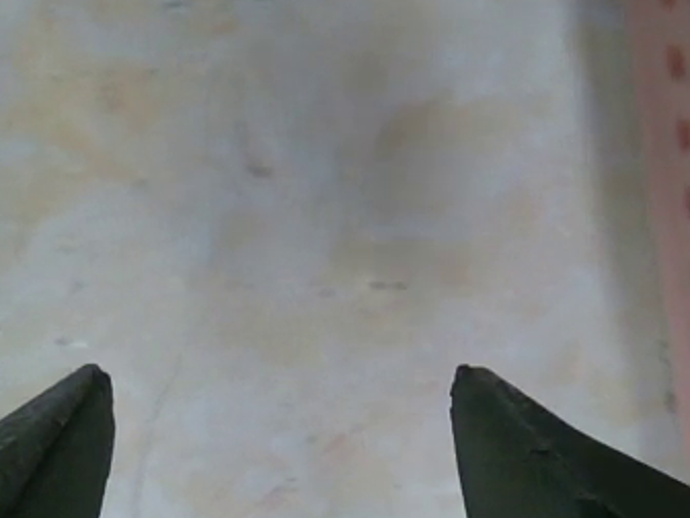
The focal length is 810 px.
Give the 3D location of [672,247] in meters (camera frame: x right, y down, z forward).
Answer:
(0.075, -0.003, 0.188)

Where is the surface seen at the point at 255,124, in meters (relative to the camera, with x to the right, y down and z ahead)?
(-0.021, -0.032, 0.189)

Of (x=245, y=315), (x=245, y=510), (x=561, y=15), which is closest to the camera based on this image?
(x=561, y=15)

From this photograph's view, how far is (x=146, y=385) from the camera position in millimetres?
214

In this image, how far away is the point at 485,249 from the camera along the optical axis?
195mm

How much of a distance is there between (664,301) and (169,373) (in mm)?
126

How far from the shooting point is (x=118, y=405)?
8.55 inches

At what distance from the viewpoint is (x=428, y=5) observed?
177 mm

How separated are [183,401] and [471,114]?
106 mm

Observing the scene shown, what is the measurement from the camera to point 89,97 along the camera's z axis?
0.189 m

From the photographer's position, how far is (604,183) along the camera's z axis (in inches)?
7.39

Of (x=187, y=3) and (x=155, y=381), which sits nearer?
(x=187, y=3)

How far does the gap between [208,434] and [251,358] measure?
0.027 m

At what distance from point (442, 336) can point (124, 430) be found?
0.092 meters

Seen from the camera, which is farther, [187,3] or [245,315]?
[245,315]

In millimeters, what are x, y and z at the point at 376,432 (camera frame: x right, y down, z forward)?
(8, 46, 214)

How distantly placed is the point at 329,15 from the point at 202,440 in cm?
11.7

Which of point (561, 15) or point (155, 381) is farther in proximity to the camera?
point (155, 381)

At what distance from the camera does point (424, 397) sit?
0.210 meters

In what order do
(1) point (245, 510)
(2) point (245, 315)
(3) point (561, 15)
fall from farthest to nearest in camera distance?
(1) point (245, 510) → (2) point (245, 315) → (3) point (561, 15)

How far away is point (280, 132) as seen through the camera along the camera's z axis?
189 mm

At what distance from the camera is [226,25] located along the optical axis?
0.182m
